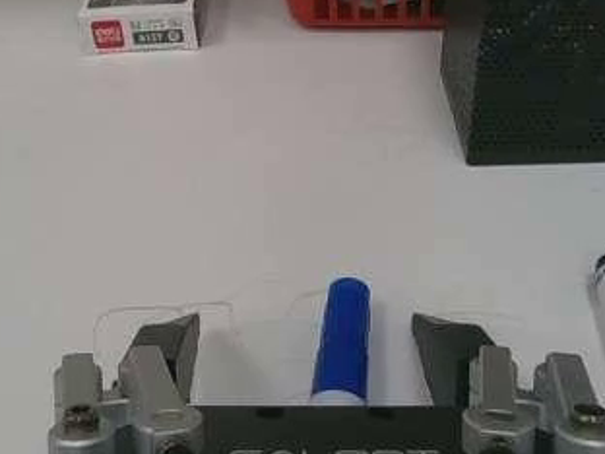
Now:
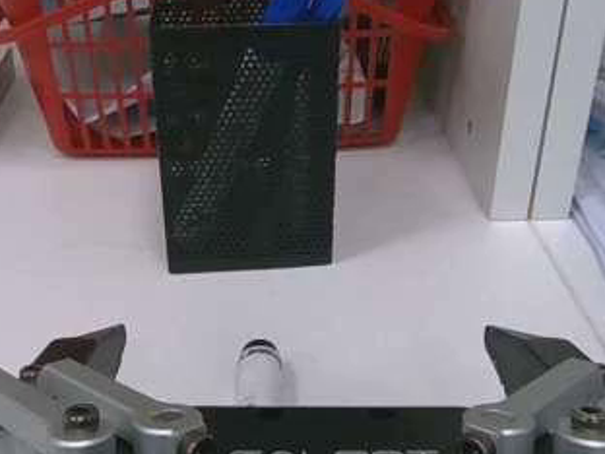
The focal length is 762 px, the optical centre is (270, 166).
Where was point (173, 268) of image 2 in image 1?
[472, 159]
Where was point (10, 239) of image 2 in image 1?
[272, 121]
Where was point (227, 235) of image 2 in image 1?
[540, 124]
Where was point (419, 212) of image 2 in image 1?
out of view
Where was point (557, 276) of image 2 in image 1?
out of view
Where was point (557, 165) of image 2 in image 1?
out of view
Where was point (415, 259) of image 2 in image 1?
out of view
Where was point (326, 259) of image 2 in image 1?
out of view
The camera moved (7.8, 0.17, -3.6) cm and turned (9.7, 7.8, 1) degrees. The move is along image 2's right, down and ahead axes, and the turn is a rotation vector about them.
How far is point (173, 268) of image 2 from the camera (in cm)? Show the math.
Same point in image 1: (472, 159)
Lens distortion: small
Corrected for the turn = (472, 159) rotated by (-9.7, -7.8, -1) degrees = (367, 285)
Shift in x = 367 − 173 = 194 px
Pixels from centre = 367 − 270 = 97 px
Depth = (focal length × move right − pixels from centre × move ahead) / shift = (762 × 7.8 − 97 × (-3.6)) / 194 = (5943.6 − (-349.2)) / 194 = 6292.8 / 194 = 32.4 cm
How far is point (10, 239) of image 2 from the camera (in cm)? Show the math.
Same point in image 1: (272, 121)
Lens distortion: small
Corrected for the turn = (272, 121) rotated by (-9.7, -7.8, -1) degrees = (168, 252)
Shift in x = 168 − 10 = 158 px
Pixels from centre = 168 − 270 = -102 px
Depth = (focal length × move right − pixels from centre × move ahead) / shift = (762 × 7.8 − (-102) × (-3.6)) / 158 = (5943.6 − 367.2) / 158 = 5576.4 / 158 = 35.3 cm
